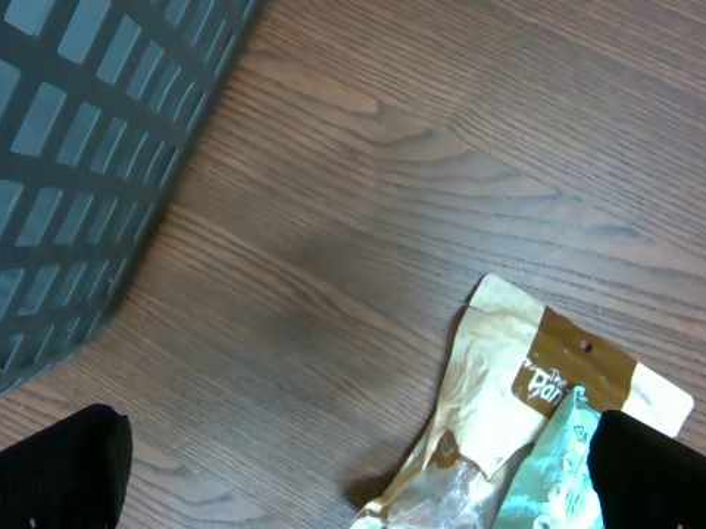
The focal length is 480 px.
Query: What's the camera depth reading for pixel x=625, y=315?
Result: 30.7 cm
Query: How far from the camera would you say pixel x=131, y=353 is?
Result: 33.7 cm
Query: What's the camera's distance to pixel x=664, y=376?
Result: 30.6 cm
